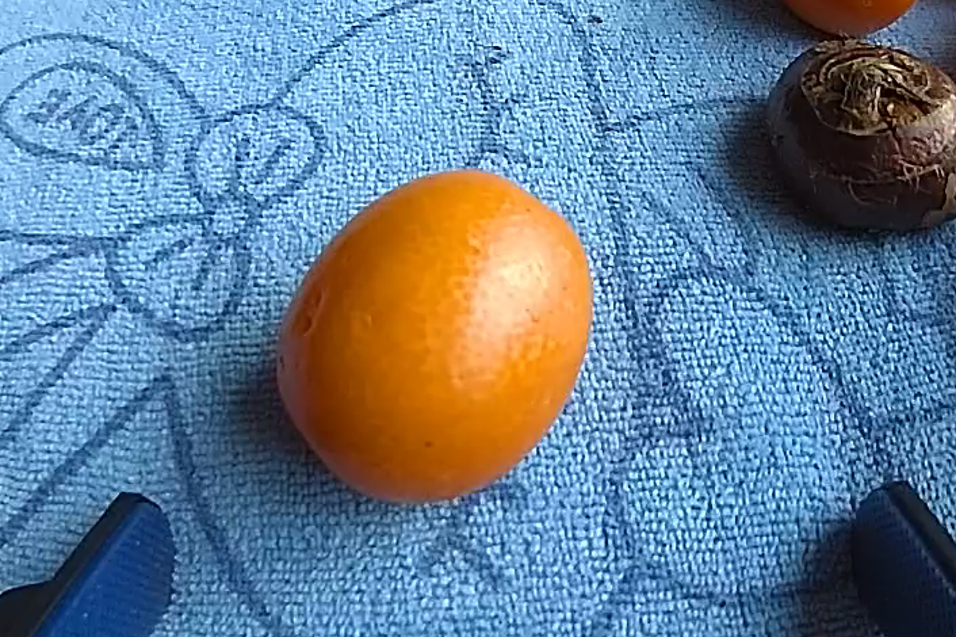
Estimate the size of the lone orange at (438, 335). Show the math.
Physical size ≈ 4.2 cm
Edge pixels: (337, 478), (537, 198)
Apparent size = √((537 − 337)² + (478 − 198)²) = 344 px
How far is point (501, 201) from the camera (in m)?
0.103
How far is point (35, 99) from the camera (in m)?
0.161
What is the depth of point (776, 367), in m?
0.122
